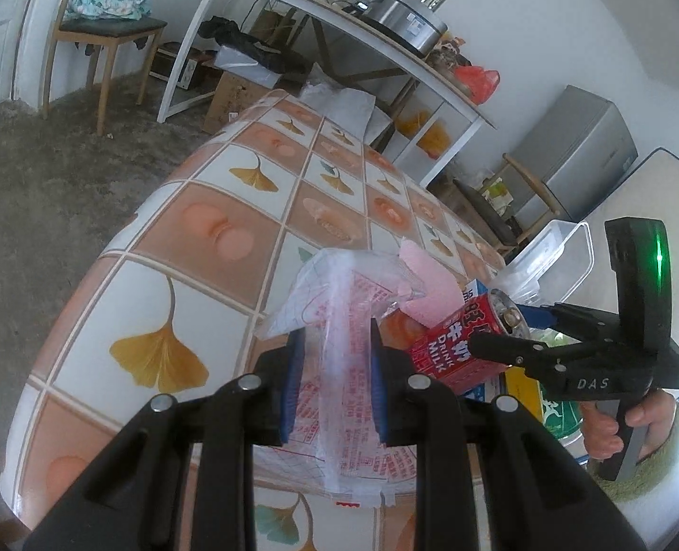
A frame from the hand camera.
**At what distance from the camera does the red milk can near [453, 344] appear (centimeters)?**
19.3 centimeters

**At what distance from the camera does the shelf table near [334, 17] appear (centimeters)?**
67.6 centimeters

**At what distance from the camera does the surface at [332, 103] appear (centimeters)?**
127.1 centimeters

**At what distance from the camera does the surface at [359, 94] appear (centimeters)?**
130.1 centimeters

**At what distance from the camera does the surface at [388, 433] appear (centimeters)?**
6.4 centimeters

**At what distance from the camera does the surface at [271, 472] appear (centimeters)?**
12.6 centimeters

